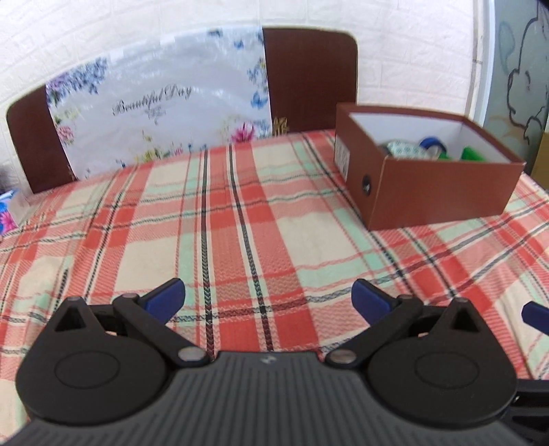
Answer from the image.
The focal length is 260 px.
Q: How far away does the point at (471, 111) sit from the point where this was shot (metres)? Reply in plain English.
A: From where the picture was taken, the point at (471, 111) is about 0.593 metres away.
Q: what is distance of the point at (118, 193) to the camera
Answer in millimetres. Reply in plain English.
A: Along the camera's viewing axis, the point at (118, 193) is 389 millimetres out.
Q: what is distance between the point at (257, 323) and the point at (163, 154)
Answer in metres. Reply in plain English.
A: The point at (257, 323) and the point at (163, 154) are 0.431 metres apart.
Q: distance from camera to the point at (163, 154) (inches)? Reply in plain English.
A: The z-distance from the camera to the point at (163, 154) is 20.0 inches.
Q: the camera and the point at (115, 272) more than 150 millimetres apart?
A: Yes.
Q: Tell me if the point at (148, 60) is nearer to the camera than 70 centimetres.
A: Yes.
